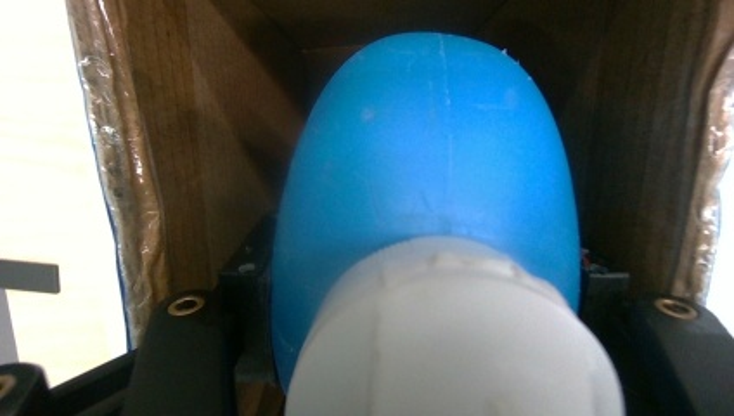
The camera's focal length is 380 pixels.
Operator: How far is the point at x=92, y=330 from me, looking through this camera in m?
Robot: 0.270
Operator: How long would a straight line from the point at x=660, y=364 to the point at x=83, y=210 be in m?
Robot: 0.305
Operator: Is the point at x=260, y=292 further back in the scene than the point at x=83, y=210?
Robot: No
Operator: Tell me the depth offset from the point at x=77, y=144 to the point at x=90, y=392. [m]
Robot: -0.167
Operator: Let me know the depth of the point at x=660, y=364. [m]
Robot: 0.066
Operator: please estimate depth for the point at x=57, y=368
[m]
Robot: 0.278
